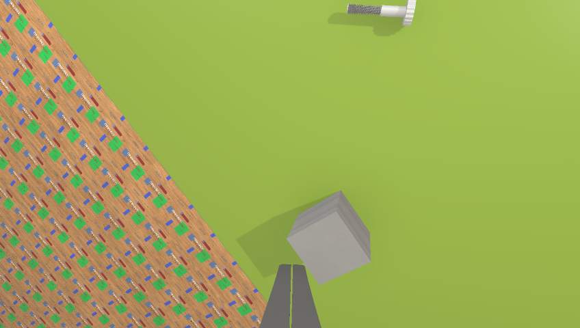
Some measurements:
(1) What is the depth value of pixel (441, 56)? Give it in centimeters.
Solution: The depth is 18 centimeters.
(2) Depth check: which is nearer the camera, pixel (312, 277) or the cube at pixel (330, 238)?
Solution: the cube at pixel (330, 238)
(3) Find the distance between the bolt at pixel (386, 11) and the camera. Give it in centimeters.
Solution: That's 18 centimeters.
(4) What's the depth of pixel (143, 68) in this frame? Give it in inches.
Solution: Depth: 9 inches.
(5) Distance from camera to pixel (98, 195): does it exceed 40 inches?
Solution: Yes
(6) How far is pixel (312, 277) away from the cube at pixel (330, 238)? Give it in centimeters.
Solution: Just about 7 centimeters.
